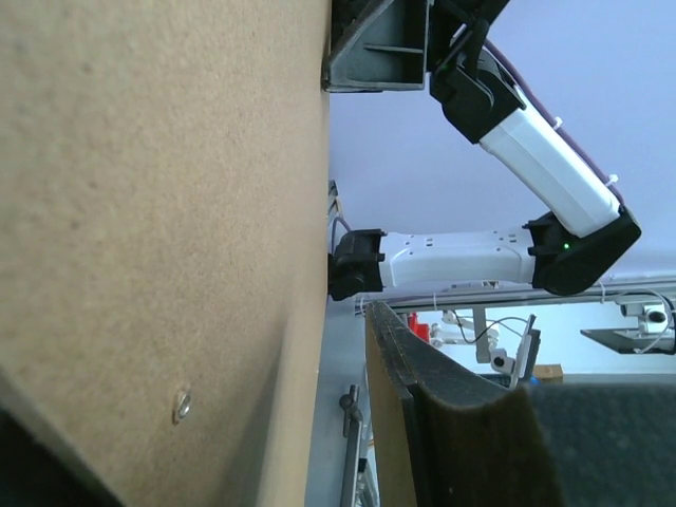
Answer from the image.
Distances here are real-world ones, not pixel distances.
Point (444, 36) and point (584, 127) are 0.461 m apart.
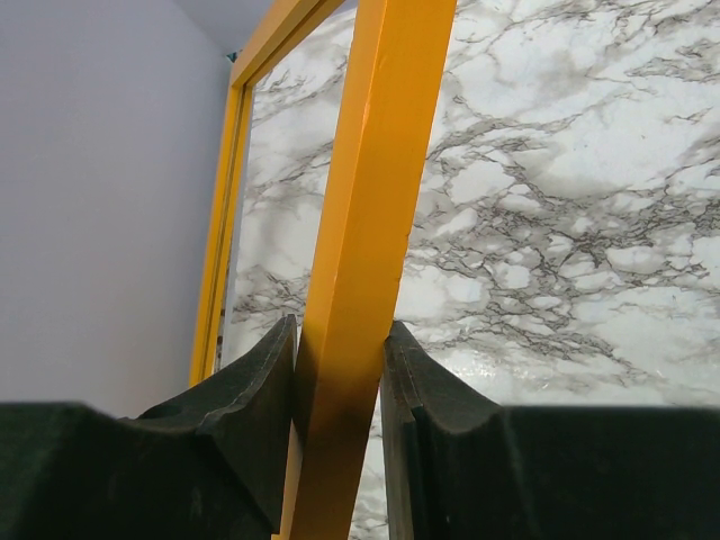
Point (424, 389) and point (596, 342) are 0.308 m apart.
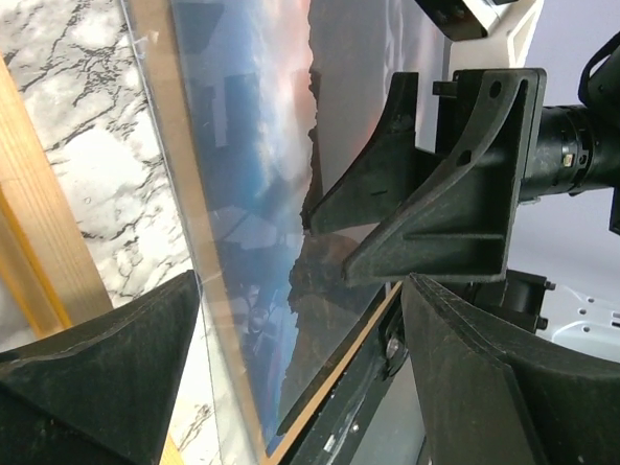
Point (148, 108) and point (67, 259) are 0.068 m apart.
